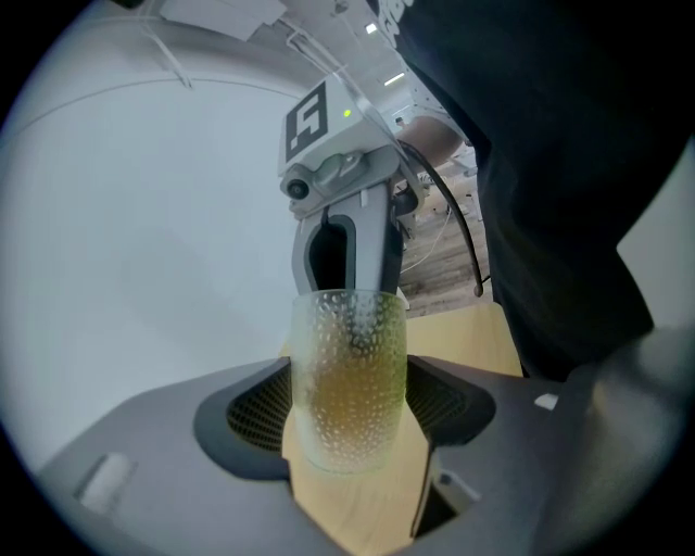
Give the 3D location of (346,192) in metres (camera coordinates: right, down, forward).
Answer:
(0.000, -0.060, 0.106)

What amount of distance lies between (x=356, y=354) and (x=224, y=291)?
21.12 inches

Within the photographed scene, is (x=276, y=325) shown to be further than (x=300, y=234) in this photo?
Yes

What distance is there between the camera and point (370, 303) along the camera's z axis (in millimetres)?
71

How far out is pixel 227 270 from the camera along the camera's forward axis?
1.513 ft

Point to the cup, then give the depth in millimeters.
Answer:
(349,363), 62 millimeters

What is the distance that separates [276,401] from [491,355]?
27.5cm

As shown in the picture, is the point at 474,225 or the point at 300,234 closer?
the point at 300,234

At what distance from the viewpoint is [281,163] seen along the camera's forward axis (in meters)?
0.115

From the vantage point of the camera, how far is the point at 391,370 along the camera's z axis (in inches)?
2.63

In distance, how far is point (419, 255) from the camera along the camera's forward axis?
1.709m

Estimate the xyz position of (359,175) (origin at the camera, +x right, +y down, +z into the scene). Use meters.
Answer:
(0.009, -0.069, 0.099)

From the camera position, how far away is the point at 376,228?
0.300 ft

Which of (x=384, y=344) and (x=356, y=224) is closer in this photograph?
(x=384, y=344)

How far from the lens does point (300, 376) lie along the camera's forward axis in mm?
67

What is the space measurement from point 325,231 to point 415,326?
260 millimetres

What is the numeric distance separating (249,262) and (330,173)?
0.542 meters

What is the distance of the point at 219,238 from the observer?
461 millimetres
